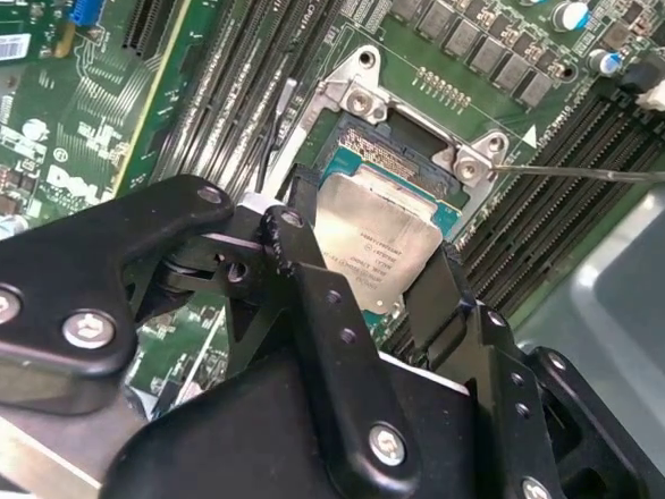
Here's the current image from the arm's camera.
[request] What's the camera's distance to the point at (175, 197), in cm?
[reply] 10.0
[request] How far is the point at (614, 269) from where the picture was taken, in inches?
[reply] 6.9
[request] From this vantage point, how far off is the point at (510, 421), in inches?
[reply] 3.2
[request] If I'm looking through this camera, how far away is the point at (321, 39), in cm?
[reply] 15.1
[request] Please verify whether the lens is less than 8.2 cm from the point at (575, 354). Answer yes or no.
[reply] no
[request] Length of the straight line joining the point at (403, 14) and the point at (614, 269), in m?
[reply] 0.127
